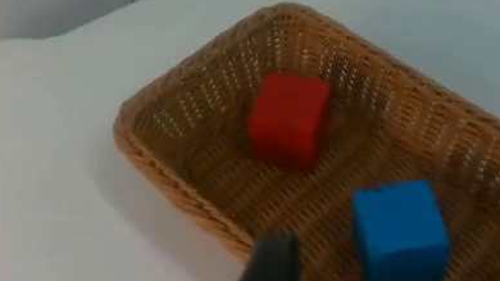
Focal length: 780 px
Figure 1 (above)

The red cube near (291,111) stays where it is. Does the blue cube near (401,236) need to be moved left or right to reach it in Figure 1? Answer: left
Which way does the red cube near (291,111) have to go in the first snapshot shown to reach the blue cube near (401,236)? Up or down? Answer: down
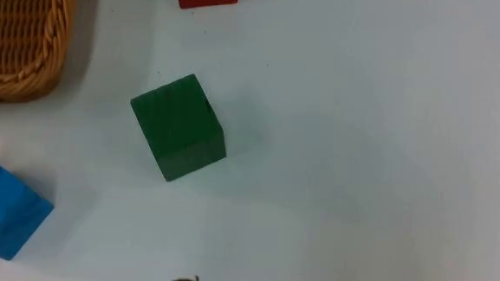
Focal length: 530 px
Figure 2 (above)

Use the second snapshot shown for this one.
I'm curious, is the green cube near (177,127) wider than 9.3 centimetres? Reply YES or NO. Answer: NO
